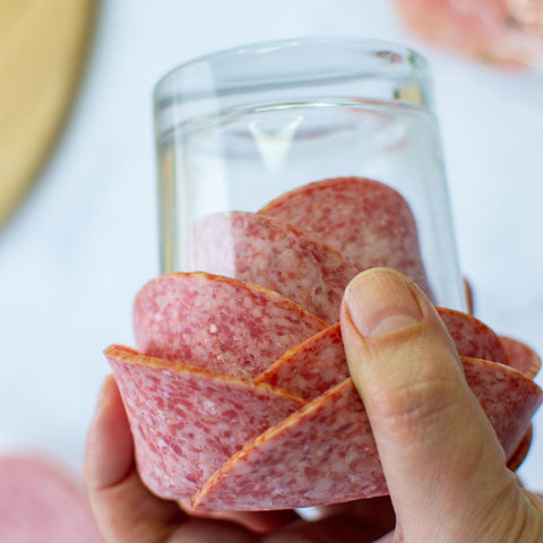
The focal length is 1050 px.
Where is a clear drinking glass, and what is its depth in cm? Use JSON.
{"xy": [302, 139], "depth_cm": 24.0}
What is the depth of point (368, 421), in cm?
20.0
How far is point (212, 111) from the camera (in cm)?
24.3
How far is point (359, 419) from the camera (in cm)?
20.0
